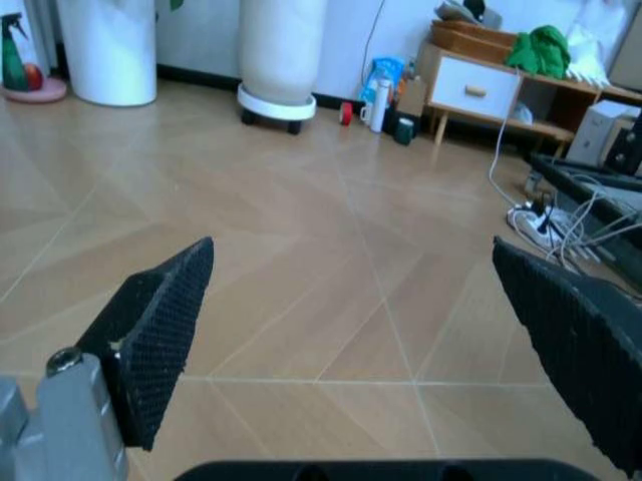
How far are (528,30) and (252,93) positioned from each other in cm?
165.9

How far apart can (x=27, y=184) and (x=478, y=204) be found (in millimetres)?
1547

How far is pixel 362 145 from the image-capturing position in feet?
5.287

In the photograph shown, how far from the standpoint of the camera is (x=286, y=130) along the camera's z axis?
157.1 centimetres

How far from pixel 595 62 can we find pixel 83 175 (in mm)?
2568

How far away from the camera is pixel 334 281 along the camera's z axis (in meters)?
0.837

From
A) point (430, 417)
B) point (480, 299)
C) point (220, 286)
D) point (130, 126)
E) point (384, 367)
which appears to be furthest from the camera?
point (130, 126)

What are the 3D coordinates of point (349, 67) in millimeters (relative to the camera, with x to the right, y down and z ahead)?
(178, -776, 1908)

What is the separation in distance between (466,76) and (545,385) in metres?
1.351

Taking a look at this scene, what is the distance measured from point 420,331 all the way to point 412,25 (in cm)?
156.6

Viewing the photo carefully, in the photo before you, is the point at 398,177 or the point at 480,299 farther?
the point at 398,177

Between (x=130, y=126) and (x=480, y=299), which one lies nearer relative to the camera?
(x=480, y=299)

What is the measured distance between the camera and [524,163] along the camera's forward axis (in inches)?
74.53

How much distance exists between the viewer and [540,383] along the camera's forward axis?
71.7 centimetres

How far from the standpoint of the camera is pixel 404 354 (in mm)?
708

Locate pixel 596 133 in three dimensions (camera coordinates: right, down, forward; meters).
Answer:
(1.449, -0.430, 1.681)

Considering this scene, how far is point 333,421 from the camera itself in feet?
1.864

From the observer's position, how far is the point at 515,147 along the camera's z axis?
2099 mm

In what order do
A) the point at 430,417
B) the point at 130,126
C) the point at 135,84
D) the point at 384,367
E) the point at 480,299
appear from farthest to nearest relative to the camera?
the point at 135,84 → the point at 130,126 → the point at 480,299 → the point at 384,367 → the point at 430,417

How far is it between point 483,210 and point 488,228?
0.121 meters

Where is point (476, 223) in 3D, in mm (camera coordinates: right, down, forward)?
(595, -55, 1222)

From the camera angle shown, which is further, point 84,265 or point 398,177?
point 398,177

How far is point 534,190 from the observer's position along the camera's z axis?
4.987ft
